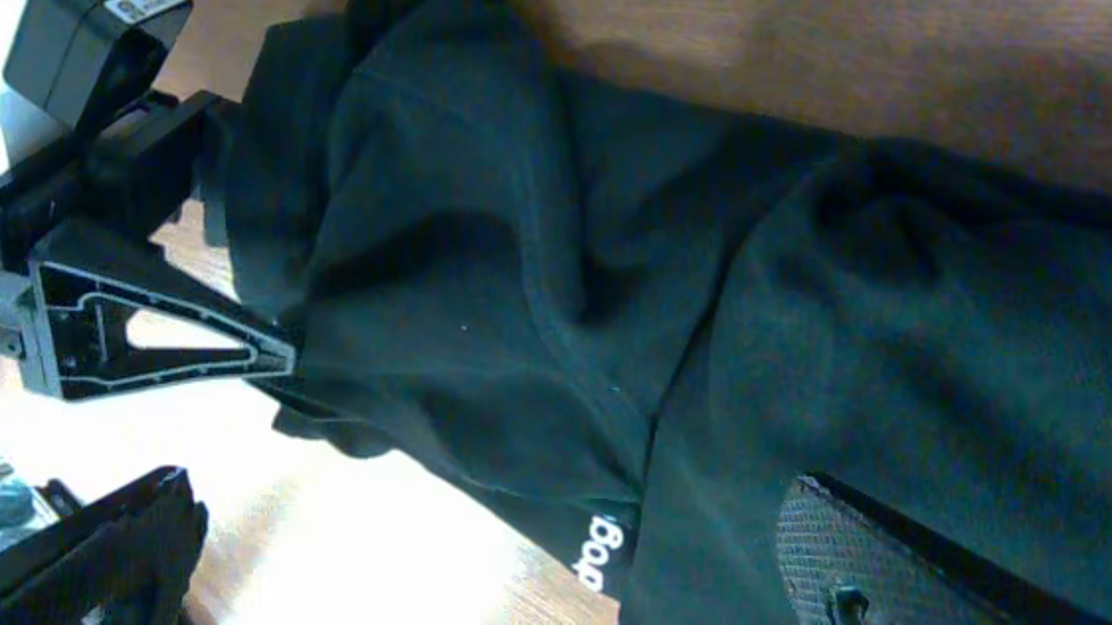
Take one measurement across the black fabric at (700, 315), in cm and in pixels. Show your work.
Physical span ~ 14.3 cm
Opposite edges: (603, 574), (775, 120)
Apparent span = sqrt((775 - 603)**2 + (574 - 120)**2) = 485 px
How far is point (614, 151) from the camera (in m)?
0.18
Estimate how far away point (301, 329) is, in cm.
21.7
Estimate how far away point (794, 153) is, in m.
0.16
